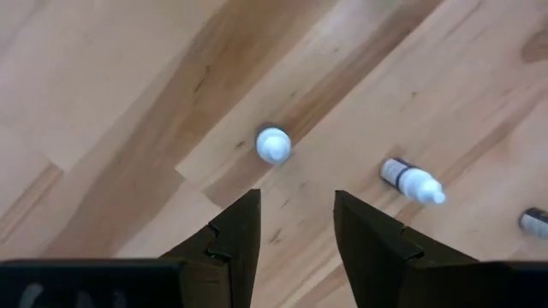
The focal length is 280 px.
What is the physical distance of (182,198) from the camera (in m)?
0.17

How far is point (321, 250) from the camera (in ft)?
0.63

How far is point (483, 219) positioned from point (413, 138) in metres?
0.09

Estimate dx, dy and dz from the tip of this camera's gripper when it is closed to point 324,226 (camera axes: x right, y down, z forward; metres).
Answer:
(0.023, 0.029, 0.080)

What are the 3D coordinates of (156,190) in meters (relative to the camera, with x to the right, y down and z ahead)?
(-0.075, 0.021, 0.172)

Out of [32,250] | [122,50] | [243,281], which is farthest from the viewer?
[32,250]

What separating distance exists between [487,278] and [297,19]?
0.15m

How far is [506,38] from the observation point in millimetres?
171

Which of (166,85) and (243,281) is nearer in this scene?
(243,281)

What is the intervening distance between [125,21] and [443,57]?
187 mm

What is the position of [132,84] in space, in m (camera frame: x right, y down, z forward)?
(-0.082, -0.041, 0.156)

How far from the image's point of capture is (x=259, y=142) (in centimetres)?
14.1

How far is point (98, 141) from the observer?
16.2 cm

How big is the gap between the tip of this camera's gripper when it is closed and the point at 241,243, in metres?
0.05

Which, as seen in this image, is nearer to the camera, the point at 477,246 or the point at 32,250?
the point at 32,250

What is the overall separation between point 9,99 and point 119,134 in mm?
59

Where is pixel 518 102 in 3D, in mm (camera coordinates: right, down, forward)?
(161, -36, 182)

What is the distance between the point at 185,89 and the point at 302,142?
77 mm

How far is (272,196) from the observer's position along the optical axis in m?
0.18

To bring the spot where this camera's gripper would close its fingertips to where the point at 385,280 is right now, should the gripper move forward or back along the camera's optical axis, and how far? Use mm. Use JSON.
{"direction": "back", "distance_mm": 42}

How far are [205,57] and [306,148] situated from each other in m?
0.08

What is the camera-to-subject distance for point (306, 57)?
16.3 centimetres

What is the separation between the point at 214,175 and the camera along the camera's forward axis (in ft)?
0.57

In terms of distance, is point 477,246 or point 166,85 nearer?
point 166,85

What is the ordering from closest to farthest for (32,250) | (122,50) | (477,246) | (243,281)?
(243,281) < (122,50) < (32,250) < (477,246)

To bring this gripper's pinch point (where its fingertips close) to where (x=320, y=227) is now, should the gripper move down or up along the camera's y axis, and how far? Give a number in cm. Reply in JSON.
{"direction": "down", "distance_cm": 2.9}

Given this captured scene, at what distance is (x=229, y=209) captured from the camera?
85mm
